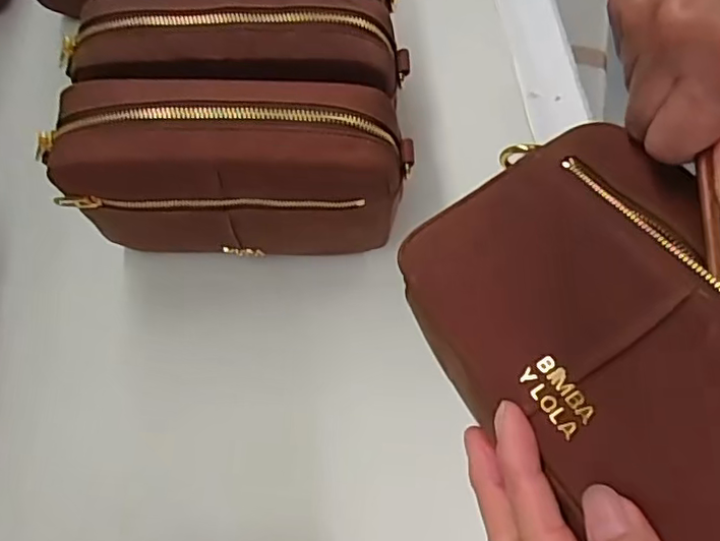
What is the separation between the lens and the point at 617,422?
0.206 metres

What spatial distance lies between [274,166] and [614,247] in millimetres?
174

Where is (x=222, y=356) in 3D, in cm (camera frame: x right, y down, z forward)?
(-9.1, 5.7, 40.9)

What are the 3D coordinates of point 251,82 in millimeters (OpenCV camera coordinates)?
(-58, -100, 330)

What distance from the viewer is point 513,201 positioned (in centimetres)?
26.0

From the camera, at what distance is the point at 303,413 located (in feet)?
1.322

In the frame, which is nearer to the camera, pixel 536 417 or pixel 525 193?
pixel 536 417

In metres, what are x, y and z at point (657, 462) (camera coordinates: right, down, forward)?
(0.096, 0.062, 0.199)

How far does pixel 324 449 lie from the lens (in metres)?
0.396

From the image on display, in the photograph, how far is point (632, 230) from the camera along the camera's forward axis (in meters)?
0.233

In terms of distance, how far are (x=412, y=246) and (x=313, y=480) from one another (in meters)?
0.194

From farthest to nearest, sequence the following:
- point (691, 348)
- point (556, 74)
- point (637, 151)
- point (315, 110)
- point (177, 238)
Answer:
point (556, 74) → point (177, 238) → point (315, 110) → point (637, 151) → point (691, 348)

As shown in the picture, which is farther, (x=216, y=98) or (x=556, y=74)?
(x=556, y=74)

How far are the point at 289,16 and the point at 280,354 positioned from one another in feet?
0.687

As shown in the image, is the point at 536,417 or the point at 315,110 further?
the point at 315,110

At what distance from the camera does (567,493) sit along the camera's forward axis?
0.205 m

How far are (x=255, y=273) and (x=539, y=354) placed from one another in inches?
9.50

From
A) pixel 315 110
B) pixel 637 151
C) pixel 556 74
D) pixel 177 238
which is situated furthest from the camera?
pixel 556 74

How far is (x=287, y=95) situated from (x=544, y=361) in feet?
0.637

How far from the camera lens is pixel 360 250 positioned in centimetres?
42.0

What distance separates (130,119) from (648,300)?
0.854ft

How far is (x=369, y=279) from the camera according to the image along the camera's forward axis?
42.5cm

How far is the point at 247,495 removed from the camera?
0.377m
